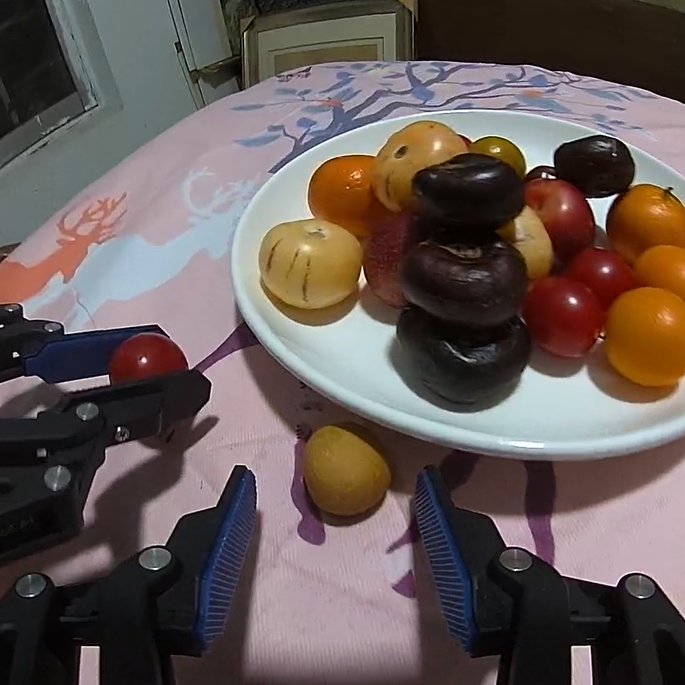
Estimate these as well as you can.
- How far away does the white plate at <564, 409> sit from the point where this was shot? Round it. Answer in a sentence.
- From the lens, the white plate at <564, 409> is about 14 centimetres away.
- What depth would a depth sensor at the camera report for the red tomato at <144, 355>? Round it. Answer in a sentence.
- The red tomato at <144, 355> is at a depth of 14 centimetres.
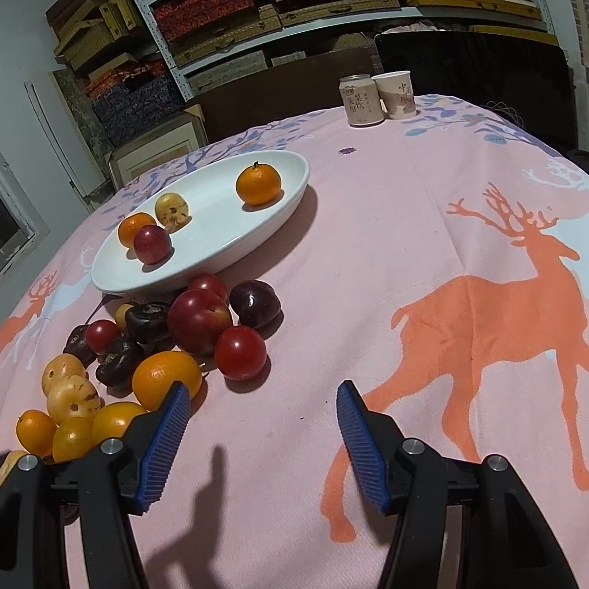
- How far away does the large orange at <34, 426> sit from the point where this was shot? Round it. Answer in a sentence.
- From the lens, the large orange at <34, 426> is about 16 centimetres away.
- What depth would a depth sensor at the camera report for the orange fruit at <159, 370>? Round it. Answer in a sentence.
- The orange fruit at <159, 370> is at a depth of 16 centimetres.
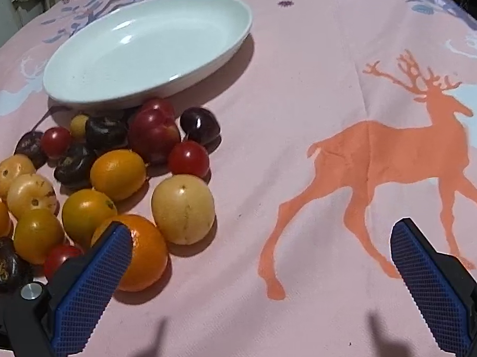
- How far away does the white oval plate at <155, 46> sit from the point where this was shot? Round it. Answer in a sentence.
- From the lens, the white oval plate at <155, 46> is about 37 centimetres away.
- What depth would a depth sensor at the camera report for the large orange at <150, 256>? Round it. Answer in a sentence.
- The large orange at <150, 256> is at a depth of 15 centimetres.
